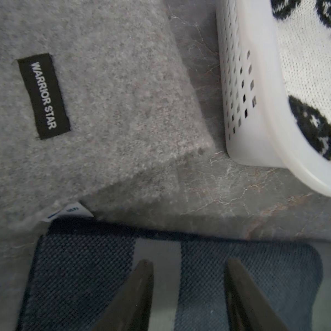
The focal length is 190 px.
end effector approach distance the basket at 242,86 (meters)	0.081
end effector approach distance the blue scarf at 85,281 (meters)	0.008
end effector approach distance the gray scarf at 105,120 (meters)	0.048
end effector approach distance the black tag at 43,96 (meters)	0.051
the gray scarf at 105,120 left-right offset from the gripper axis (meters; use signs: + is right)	-0.048
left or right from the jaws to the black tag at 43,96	left
